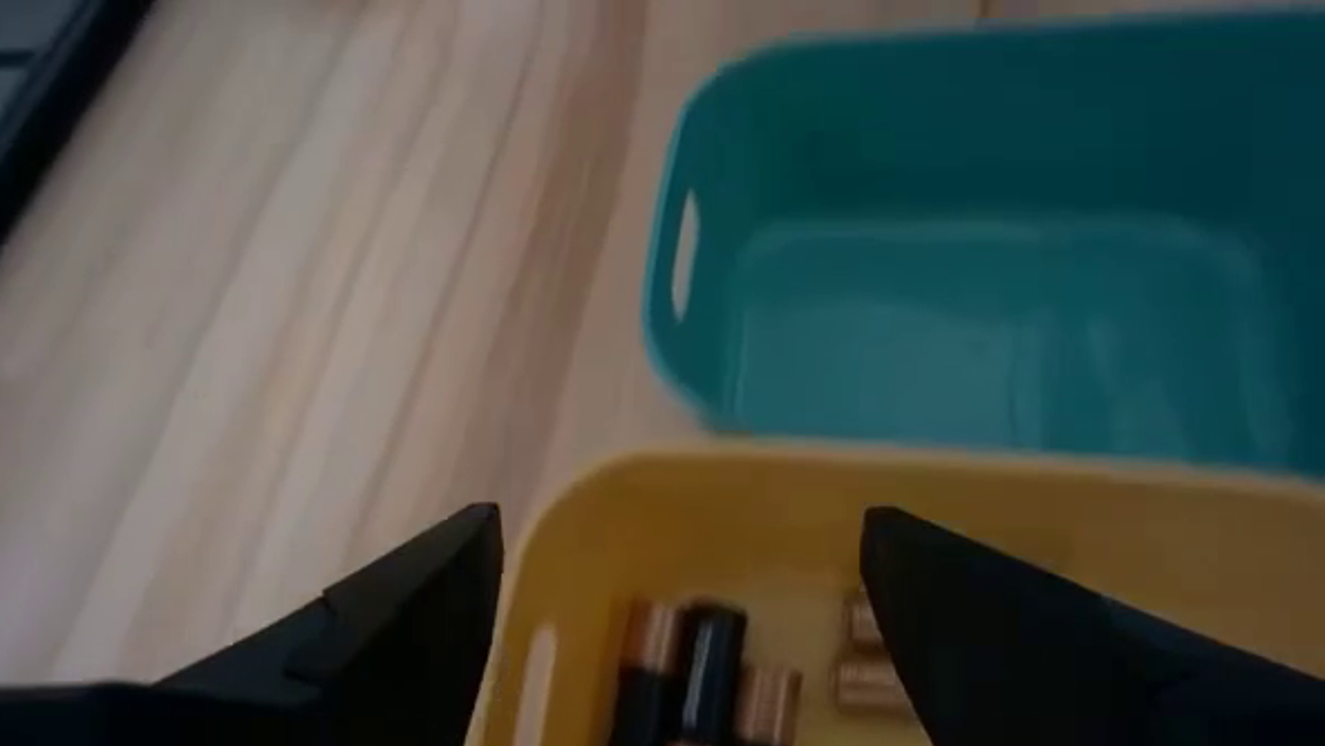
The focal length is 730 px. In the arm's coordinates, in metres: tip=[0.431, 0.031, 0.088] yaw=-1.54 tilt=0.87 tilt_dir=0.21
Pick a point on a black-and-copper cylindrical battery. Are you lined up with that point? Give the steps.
Black-and-copper cylindrical battery: pixel (650, 686)
Where the gripper would land, going straight down: (719, 629)
Gap right in the picture ≈ -0.016 m
Gap up in the picture ≈ -0.012 m
Picture right, in the arm's axes = (cos(yaw), sin(yaw)) = (cos(-1.54), sin(-1.54)) = (0.031, -1.000)
Picture up, in the arm's axes = (-sin(yaw), cos(yaw)) = (1.000, 0.031)
Move = gap right * picture right + gap up * picture up = -0.016 * (0.031, -1.000) + (-0.012) * (1.000, 0.031) = (-0.012, 0.016) m
New position = tip + move = (0.431, 0.031) + (-0.012, 0.016) = (0.419, 0.047) m
Length of the move = sqrt((-0.012)^2 + 0.016^2) = 0.02000 m
Lined up (within 0.02 m)? 0.02000 >= 0.02, so no
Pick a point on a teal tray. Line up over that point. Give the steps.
Teal tray: pixel (999, 260)
Where the gripper would land, going straight down: (719, 629)
Gap right in the picture ≈ 0.085 m
Gap up in the picture ≈ 0.097 m
Picture right, in the arm's axes = (cos(yaw), sin(yaw)) = (cos(-1.54), sin(-1.54)) = (0.031, -1.000)
Picture up, in the arm's axes = (-sin(yaw), cos(yaw)) = (1.000, 0.031)
Move = gap right * picture right + gap up * picture up = 0.085 * (0.031, -1.000) + 0.097 * (1.000, 0.031) = (0.100, -0.082) m
New position = tip + move = (0.431, 0.031) + (0.100, -0.082) = (0.531, -0.051) m
Length of the move = sqrt(0.100^2 + (-0.082)^2) = 0.129 m
Already lined up (within 0.02 m)? 0.129 >= 0.02, so no
